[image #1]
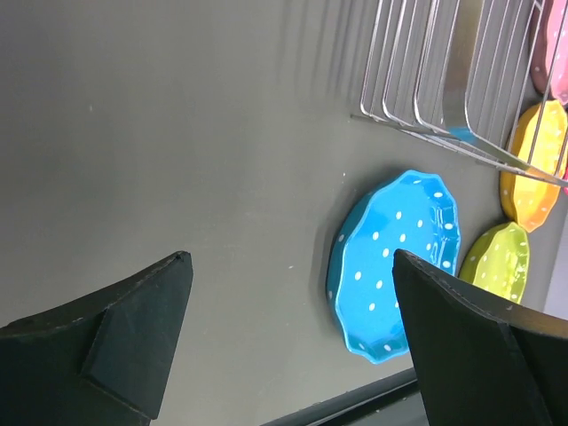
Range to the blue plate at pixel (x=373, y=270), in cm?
approximately 34.0 cm
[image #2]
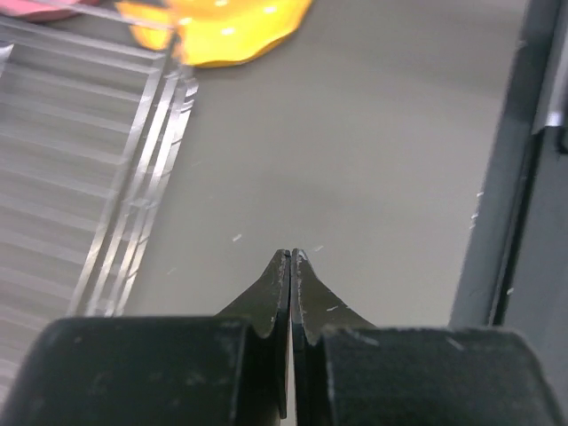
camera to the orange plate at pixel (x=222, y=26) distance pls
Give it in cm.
approximately 33.1 cm
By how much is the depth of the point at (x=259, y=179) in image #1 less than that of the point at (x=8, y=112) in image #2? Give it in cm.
9.3 cm
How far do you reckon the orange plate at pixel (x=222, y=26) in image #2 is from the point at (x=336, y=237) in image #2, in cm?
approximately 22.8 cm
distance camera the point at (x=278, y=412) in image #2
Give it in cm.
approximately 7.5 cm
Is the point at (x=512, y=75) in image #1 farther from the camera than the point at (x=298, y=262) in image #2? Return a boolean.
true
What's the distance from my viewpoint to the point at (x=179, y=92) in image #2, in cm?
approximately 33.6 cm
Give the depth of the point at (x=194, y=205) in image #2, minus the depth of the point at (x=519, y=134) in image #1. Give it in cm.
-15.5 cm
